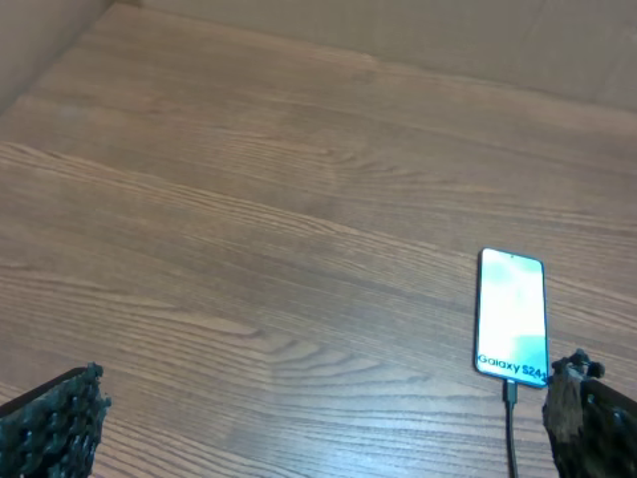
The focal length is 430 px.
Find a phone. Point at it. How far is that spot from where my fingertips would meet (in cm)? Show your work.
Where the fingertips would meet: at (304, 392), depth ~ 9.5 cm
Phone: at (512, 357), depth ~ 45.4 cm
Forward = object depth - fingertip depth = 45.4 - 9.5 = 35.9 cm
Right of the fingertips ~ 21.7 cm
Down from the fingertips ~ 9.1 cm
Distance = sqrt(forward**2 + right**2 + down**2) = sqrt(35.9**2 + 21.7**2 + 9.1**2) = 42.9 cm
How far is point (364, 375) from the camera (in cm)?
44.1
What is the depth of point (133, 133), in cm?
61.2
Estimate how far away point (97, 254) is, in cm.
49.9
